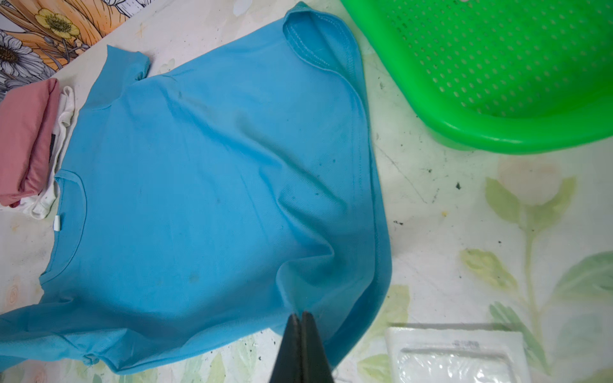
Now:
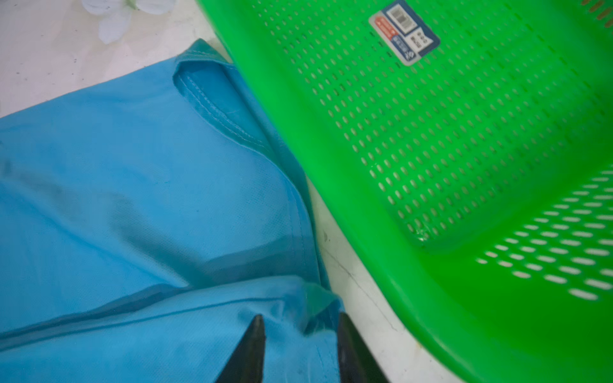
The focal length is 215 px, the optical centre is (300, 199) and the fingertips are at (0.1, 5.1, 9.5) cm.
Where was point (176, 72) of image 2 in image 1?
[285, 22]
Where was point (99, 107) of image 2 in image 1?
[231, 57]
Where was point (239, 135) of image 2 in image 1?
[321, 64]
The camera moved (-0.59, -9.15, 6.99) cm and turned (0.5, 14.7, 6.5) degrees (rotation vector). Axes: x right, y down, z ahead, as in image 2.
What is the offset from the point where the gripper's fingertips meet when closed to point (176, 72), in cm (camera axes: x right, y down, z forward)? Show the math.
In image 1: (285, 22)
Lens distortion: small, but non-square pixels can throw off triangulation
Depth ≈ 19.3 cm
Right of the camera ≈ -11.2 cm
Down from the camera ≈ -10.7 cm
Offset = (right, down, depth) - fingertips = (-11.2, -10.7, 19.3) - (0.1, 5.1, 9.5) = (-11.3, -15.8, 9.8) cm
Is that point where the fingertips would close? no
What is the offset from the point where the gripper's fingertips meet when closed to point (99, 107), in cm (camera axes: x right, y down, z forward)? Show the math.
In image 1: (231, 57)
Lens distortion: small, but non-square pixels can throw off triangulation
Depth ≈ 20.5 cm
Right of the camera ≈ -19.2 cm
Down from the camera ≈ -8.3 cm
Offset = (right, down, depth) - fingertips = (-19.2, -8.3, 20.5) - (0.1, 5.1, 9.5) = (-19.3, -13.4, 11.0) cm
Is that point where the fingertips would close? no
